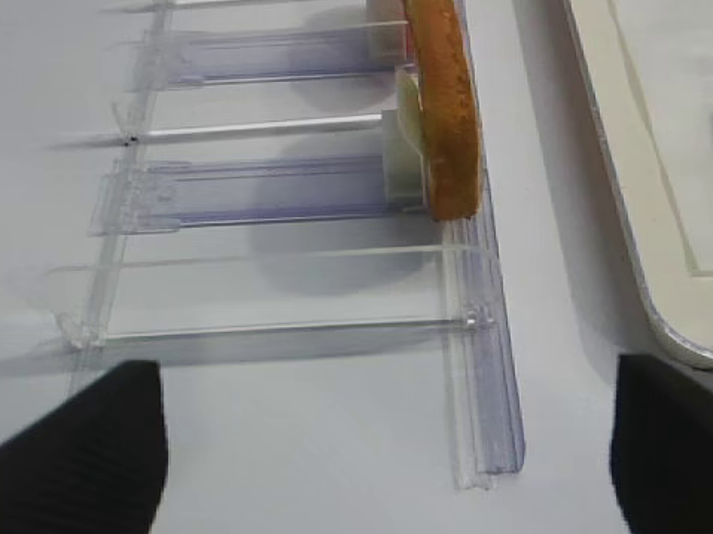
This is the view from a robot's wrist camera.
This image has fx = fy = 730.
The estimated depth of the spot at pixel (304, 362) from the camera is 30.9 cm.
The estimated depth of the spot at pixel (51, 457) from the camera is 8.8 cm.
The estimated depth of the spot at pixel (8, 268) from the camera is 34.9 cm.
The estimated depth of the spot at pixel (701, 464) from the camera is 9.1 cm.
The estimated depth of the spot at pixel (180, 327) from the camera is 32.4 cm.
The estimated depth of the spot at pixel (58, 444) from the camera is 9.1 cm.
